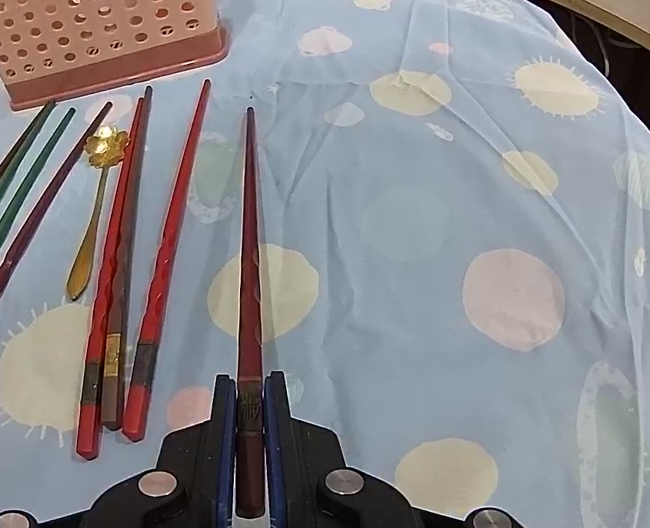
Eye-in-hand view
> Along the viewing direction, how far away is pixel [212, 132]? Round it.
27 centimeters
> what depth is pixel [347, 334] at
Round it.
19 centimeters
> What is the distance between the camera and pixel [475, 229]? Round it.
22 centimeters
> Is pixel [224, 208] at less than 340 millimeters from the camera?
yep
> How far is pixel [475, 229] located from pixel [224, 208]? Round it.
12 centimeters
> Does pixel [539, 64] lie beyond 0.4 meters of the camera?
nope
